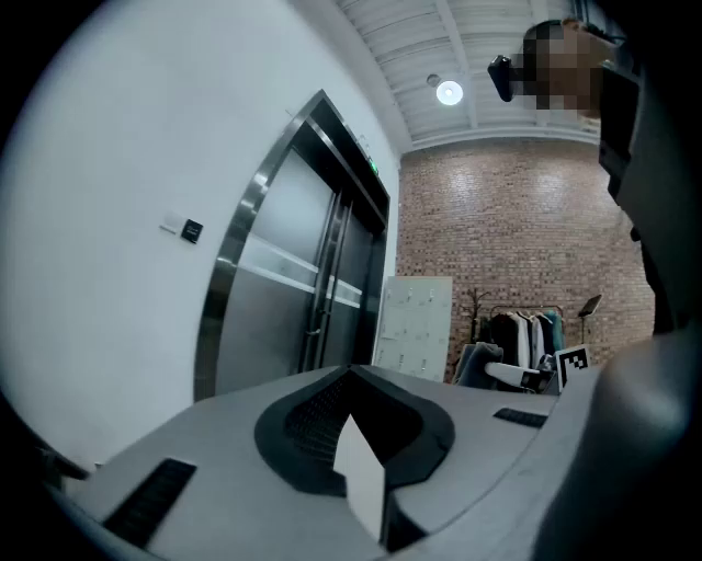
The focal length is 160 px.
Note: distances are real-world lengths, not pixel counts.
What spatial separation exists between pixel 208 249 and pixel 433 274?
7.473ft

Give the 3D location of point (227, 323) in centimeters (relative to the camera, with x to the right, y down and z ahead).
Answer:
(-72.2, 28.0, 82.7)

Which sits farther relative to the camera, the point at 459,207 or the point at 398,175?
the point at 398,175

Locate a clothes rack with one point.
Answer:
(521, 330)

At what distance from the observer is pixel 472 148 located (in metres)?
2.42

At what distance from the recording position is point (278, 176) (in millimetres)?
1116

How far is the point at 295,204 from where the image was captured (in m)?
1.26

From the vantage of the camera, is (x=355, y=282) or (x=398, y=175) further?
(x=398, y=175)

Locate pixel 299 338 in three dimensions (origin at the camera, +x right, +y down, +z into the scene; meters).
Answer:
(-0.407, 0.501, 1.266)

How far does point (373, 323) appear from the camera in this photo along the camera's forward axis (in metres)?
1.88

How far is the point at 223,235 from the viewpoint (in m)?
0.69

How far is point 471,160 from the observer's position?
233.8 centimetres

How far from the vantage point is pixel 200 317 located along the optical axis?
591 mm

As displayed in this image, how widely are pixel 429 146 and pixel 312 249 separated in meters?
3.87

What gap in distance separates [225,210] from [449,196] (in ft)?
9.66

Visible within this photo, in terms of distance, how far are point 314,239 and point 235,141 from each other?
93.8cm

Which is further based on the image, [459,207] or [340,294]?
[459,207]

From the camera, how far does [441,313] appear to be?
1.62 meters

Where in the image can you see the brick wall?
(516, 231)

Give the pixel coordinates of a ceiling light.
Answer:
(449, 93)
